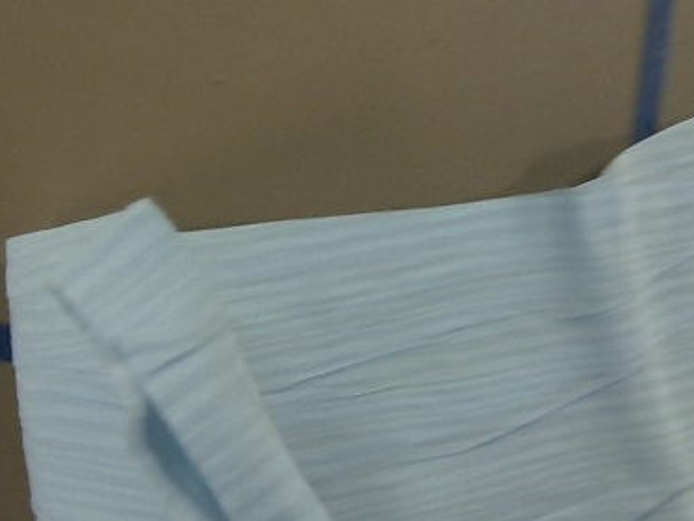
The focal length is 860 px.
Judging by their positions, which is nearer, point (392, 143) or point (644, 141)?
point (392, 143)

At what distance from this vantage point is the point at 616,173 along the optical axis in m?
0.28

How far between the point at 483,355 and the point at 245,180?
90 mm

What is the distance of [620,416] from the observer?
0.920ft

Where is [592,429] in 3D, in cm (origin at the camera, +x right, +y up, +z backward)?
(7.7, -5.3, -27.8)

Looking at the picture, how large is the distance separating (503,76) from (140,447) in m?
0.16

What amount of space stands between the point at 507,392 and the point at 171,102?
13.4 centimetres

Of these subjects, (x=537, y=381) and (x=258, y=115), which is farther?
(x=537, y=381)

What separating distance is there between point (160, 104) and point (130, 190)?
1.02 inches

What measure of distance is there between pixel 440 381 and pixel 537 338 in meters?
0.04

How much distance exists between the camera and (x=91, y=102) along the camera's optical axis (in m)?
0.24

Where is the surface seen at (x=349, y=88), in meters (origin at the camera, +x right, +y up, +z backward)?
(0.001, 0.052, -0.260)

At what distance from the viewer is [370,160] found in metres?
0.26

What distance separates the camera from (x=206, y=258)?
24.4cm

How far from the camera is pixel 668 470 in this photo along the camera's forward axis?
284 mm

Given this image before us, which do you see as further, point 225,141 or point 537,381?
point 537,381

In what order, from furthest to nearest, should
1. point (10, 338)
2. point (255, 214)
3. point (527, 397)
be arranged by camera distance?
1. point (527, 397)
2. point (255, 214)
3. point (10, 338)

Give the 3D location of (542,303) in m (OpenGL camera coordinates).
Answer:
(0.061, -0.013, -0.274)

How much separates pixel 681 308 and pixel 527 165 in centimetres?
7.1

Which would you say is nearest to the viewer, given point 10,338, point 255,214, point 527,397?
point 10,338

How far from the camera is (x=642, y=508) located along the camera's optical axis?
0.28 meters

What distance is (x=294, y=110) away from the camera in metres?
0.25

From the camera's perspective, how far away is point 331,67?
0.26 m
